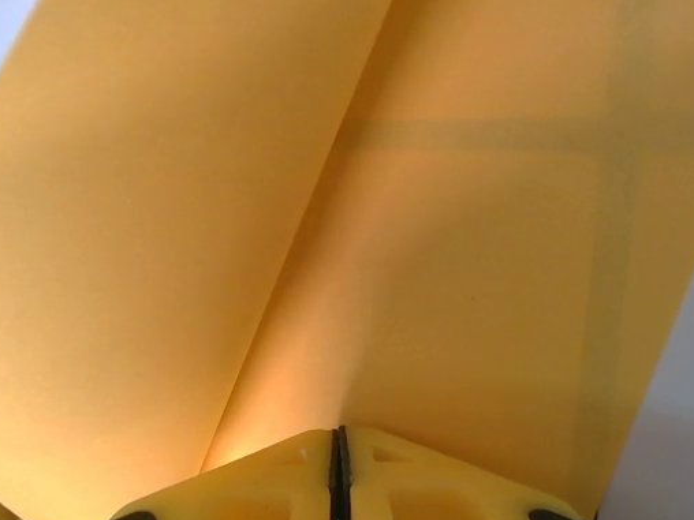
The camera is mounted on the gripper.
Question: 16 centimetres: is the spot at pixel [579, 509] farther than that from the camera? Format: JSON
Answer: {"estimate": false}

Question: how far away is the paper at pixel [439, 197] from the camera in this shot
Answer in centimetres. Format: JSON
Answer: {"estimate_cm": 7.5}

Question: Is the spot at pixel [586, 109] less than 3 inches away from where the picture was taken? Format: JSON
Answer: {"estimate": true}

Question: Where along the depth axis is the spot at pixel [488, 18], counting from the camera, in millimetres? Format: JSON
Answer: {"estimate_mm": 67}

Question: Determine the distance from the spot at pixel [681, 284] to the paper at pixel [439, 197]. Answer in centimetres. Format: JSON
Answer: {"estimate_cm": 3.1}

